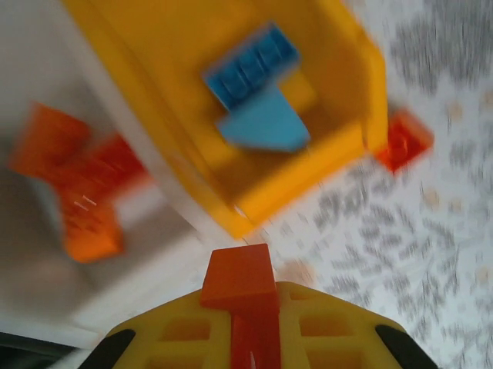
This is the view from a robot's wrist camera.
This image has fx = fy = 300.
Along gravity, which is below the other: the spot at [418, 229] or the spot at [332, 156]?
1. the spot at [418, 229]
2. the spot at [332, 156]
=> 1.
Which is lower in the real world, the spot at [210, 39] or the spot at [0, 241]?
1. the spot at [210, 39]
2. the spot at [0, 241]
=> 1.
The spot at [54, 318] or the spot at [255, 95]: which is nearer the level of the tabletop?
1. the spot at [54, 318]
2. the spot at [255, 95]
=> 2.
